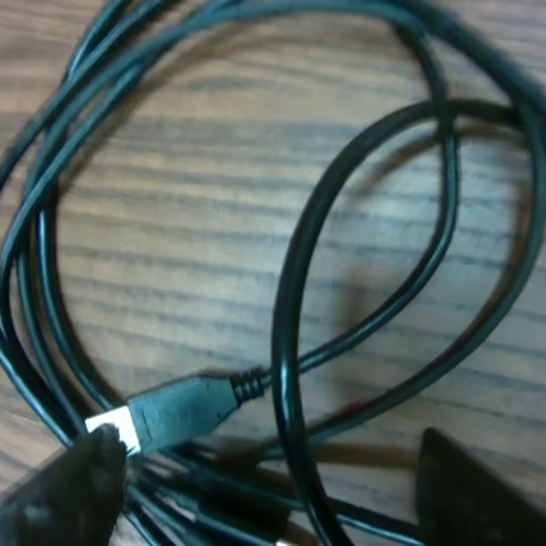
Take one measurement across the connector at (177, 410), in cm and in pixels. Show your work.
Real size ≈ 1.7 cm
Edges: (169, 382), (187, 440)
Size in pixels = √((187 - 169)² + (440 - 382)²) = 61 px
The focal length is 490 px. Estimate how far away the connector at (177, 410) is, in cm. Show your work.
Depth = focal length · real size / size in pixels = 490 · 1.7 / 61 = 13.7 cm
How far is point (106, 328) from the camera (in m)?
0.150
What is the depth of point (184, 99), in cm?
15.1
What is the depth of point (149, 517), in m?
0.139
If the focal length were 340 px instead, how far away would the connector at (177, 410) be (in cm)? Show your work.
Depth = focal length · real size / size in pixels = 340 · 1.7 / 61 = 9.5 cm
